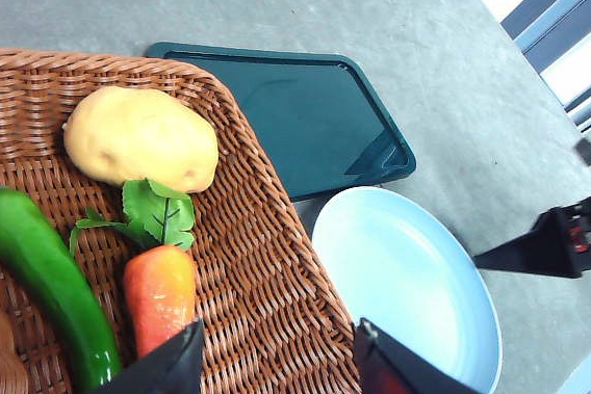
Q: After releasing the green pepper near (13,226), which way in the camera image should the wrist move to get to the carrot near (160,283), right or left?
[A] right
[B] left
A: A
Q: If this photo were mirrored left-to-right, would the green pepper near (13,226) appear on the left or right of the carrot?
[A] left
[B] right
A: B
